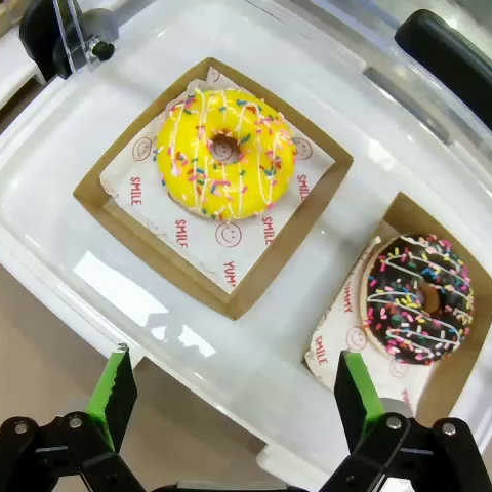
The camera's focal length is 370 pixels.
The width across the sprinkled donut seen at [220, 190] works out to 8.9 centimetres.
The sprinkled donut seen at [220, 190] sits 22.4 centimetres from the camera.
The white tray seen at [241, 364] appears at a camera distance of 24.0 centimetres.
